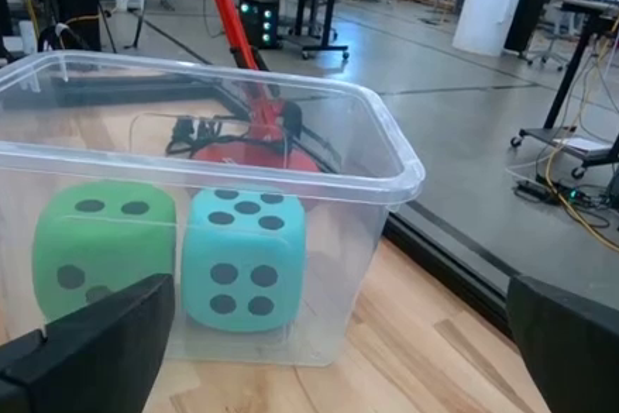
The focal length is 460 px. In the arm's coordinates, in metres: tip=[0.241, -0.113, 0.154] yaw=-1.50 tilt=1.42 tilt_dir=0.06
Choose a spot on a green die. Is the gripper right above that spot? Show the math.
Green die: pixel (106, 227)
Spot straight below the gripper: below the picture
Error right in the picture: about -0.103 m
Error up in the picture: about 0.113 m
Picture right, in the arm's axes = (cos(yaw), sin(yaw)) = (cos(-1.50), sin(-1.50)) = (0.071, -0.997)
Picture up, in the arm's axes = (-sin(yaw), cos(yaw)) = (0.997, 0.071)
Move = error right * picture right + error up * picture up = -0.103 * (0.071, -0.997) + 0.113 * (0.997, 0.071) = (0.105, 0.111) m
Target = tip + move = (0.241, -0.113) + (0.105, 0.111) = (0.346, -0.002) m
Length of the move = sqrt(0.105^2 + 0.111^2) = 0.153 m
Lined up (within 0.02 m)? 0.153 >= 0.02, so no
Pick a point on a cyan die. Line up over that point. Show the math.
Cyan die: pixel (244, 240)
Spot straight below the gripper: below the picture
Error right in the picture: about -0.033 m
Error up in the picture: about 0.116 m
Picture right, in the arm's axes = (cos(yaw), sin(yaw)) = (cos(-1.50), sin(-1.50)) = (0.071, -0.997)
Picture up, in the arm's axes = (-sin(yaw), cos(yaw)) = (0.997, 0.071)
Move = error right * picture right + error up * picture up = -0.033 * (0.071, -0.997) + 0.116 * (0.997, 0.071) = (0.113, 0.041) m
Target = tip + move = (0.241, -0.113) + (0.113, 0.041) = (0.354, -0.072) m
Length of the move = sqrt(0.113^2 + 0.041^2) = 0.120 m
Already lined up (within 0.02 m)? 0.120 >= 0.02, so no
